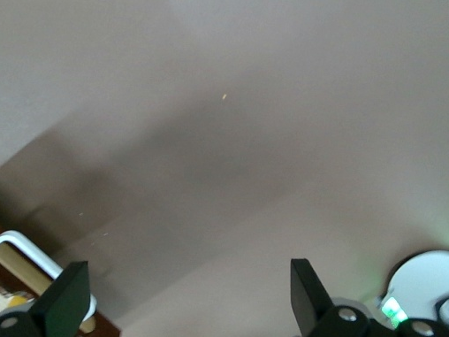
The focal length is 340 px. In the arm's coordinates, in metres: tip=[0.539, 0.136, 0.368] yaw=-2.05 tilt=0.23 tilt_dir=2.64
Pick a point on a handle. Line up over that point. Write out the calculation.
Handle: pixel (35, 256)
Spot straight below the gripper: (204, 98)
Gap right in the picture ≈ -0.221 m
Gap up in the picture ≈ -0.177 m
Picture right, in the arm's axes = (cos(yaw), sin(yaw)) = (cos(-2.05), sin(-2.05)) = (-0.461, -0.887)
Picture up, in the arm's axes = (-sin(yaw), cos(yaw)) = (0.887, -0.461)
Move = gap right * picture right + gap up * picture up = -0.221 * (-0.461, -0.887) + (-0.177) * (0.887, -0.461) = (-0.055, 0.278) m
New position = tip + move = (0.539, 0.136) + (-0.055, 0.278) = (0.484, 0.414) m
Distance to move = sqrt((-0.055)^2 + 0.278^2) = 0.283 m
Lined up to begin with (within 0.02 m)? 0.283 >= 0.02, so no
